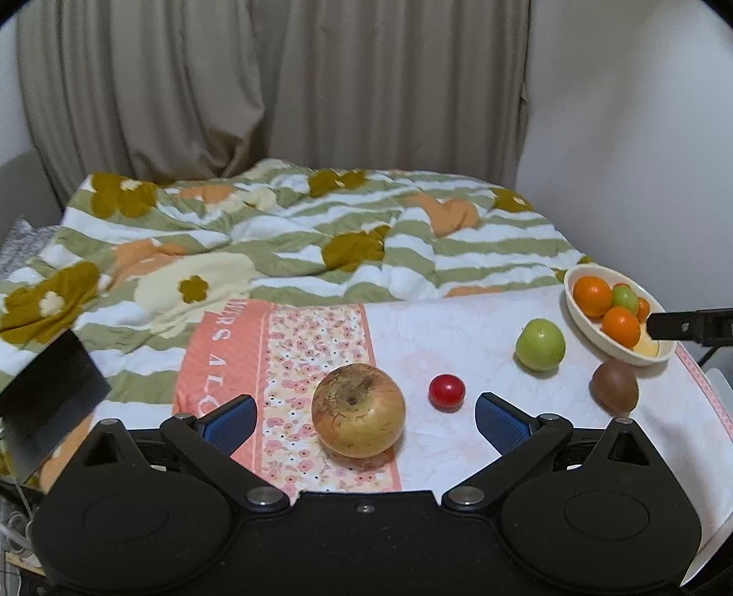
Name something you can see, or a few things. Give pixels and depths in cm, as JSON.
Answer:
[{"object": "bed", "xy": [321, 239], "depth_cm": 84.7}, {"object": "yellowish apple", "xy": [358, 411], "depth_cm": 23.3}, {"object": "small red fruit", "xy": [447, 391], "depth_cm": 29.2}]

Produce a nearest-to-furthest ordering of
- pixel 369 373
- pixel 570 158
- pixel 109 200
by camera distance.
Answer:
pixel 369 373, pixel 109 200, pixel 570 158

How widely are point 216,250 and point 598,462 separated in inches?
36.57

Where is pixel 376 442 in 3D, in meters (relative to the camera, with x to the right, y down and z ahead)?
(0.007, 0.087, 0.233)

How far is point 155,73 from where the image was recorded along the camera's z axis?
819 mm

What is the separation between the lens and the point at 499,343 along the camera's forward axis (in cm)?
36.7

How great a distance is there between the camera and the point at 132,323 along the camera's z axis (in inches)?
23.69

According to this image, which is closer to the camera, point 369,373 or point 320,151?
point 369,373

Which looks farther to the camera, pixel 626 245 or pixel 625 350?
pixel 626 245

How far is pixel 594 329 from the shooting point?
342 mm

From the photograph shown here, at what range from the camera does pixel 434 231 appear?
0.908 meters

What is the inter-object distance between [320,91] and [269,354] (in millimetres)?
1247

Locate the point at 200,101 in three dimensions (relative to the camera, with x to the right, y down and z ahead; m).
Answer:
(-0.602, -0.792, 0.949)

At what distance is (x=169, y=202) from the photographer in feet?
2.767

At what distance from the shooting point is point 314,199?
1.059 m

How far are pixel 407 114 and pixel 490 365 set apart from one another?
4.231ft

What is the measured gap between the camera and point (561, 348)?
317 mm

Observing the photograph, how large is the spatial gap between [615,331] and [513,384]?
0.534 ft
